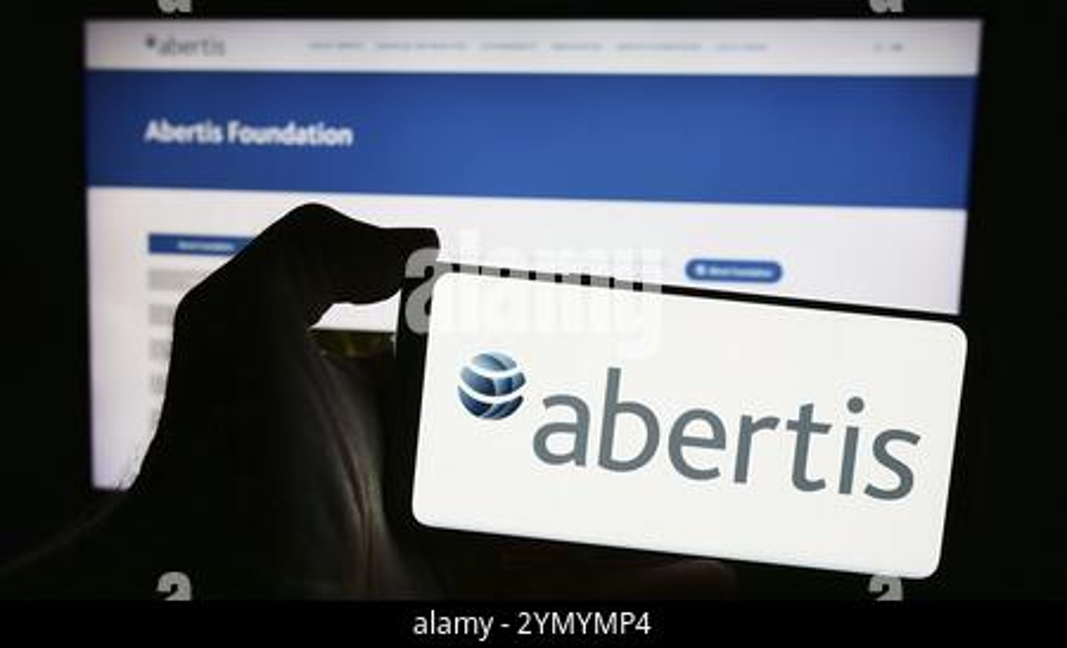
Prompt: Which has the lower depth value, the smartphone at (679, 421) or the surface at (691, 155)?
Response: the smartphone at (679, 421)

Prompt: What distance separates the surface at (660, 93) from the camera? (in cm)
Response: 44.5 cm

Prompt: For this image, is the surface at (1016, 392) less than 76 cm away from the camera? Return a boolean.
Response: true

